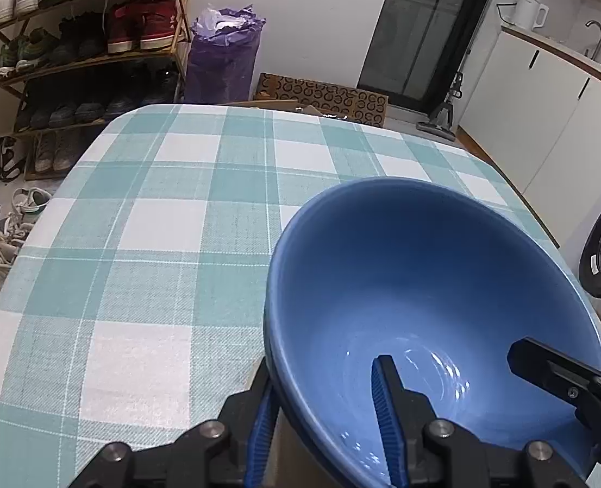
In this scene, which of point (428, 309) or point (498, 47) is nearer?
point (428, 309)

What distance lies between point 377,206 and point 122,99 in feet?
3.412

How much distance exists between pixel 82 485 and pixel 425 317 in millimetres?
190

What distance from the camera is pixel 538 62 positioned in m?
1.219

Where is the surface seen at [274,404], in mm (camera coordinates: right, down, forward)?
(-9, 50, 96)

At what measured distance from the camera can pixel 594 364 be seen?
0.362 feet

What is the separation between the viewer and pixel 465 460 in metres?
0.057

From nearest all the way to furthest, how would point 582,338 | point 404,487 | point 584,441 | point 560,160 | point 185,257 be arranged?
1. point 404,487
2. point 584,441
3. point 582,338
4. point 185,257
5. point 560,160

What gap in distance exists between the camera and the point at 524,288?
0.540ft

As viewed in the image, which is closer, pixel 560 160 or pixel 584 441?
pixel 584 441

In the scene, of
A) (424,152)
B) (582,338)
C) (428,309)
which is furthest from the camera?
(424,152)

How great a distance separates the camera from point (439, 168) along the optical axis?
1.652 ft

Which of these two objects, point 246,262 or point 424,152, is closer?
point 246,262

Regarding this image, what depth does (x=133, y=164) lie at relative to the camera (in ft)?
1.171

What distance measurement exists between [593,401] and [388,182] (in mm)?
145

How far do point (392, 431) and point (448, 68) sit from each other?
7.068 feet

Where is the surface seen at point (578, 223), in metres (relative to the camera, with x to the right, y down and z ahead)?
(1.163, -0.125, 1.049)

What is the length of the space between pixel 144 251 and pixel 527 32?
6.795 feet

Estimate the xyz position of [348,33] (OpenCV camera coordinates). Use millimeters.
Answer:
(154, -766, 1025)

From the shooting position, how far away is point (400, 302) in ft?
0.629

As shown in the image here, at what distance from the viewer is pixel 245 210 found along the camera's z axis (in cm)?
33.0

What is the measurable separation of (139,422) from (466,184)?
0.532 m

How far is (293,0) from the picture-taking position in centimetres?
92.2
